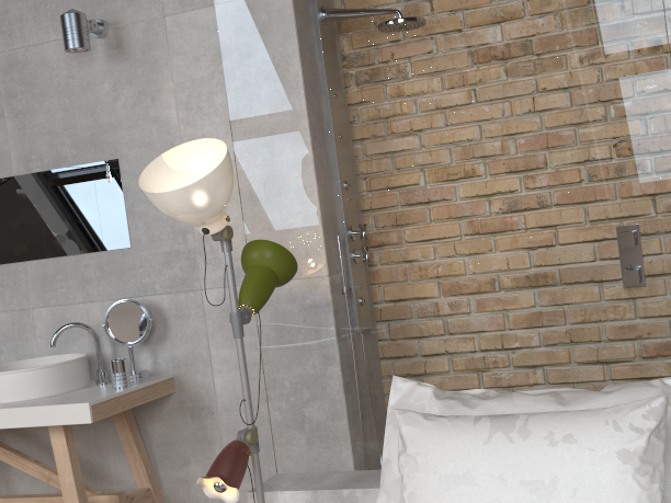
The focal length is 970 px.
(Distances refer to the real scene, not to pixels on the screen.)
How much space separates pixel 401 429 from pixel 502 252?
669mm

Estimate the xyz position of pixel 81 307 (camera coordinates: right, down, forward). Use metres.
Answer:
(-1.10, 0.24, 4.31)

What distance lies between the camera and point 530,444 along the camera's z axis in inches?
92.8

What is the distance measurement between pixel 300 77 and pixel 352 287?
0.69m

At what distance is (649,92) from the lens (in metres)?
2.70

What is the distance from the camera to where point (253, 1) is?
3176 millimetres

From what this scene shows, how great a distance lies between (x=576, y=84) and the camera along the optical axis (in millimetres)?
2785

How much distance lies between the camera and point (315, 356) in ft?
10.4

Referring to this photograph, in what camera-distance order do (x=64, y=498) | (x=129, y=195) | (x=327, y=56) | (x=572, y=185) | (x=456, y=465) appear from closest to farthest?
(x=456, y=465)
(x=572, y=185)
(x=327, y=56)
(x=64, y=498)
(x=129, y=195)

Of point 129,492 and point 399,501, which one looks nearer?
point 399,501

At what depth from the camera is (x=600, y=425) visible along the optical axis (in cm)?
231

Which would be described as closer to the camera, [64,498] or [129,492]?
[64,498]

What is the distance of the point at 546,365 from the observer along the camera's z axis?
288 cm

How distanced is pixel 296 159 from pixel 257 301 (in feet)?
1.69

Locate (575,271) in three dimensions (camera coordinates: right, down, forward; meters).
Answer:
(0.71, 0.06, 2.82)

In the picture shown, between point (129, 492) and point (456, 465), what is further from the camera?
point (129, 492)

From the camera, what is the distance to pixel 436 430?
2493 mm

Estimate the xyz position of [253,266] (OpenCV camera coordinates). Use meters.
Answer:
(-0.25, 0.05, 2.99)

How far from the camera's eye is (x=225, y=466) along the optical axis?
2.74m

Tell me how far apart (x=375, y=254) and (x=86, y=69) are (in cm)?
181

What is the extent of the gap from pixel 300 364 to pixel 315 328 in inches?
5.2

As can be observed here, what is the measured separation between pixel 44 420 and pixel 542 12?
2327mm

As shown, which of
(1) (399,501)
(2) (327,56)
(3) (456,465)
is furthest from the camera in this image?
(2) (327,56)
